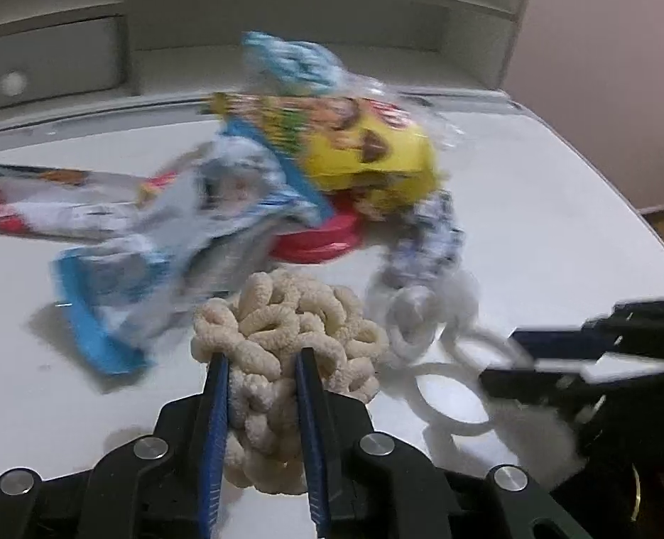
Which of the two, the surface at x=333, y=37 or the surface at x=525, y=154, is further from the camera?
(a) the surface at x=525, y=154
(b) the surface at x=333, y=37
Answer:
b
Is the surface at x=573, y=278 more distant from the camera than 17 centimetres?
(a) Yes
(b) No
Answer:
a
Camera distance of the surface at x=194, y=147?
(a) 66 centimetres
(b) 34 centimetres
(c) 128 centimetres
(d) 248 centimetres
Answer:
b
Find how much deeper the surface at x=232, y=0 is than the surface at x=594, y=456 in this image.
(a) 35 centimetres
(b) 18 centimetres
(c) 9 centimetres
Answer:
a
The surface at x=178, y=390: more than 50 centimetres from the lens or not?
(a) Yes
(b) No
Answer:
b
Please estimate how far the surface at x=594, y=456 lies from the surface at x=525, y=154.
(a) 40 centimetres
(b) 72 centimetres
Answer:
a
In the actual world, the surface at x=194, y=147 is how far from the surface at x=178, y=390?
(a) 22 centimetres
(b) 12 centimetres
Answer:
a
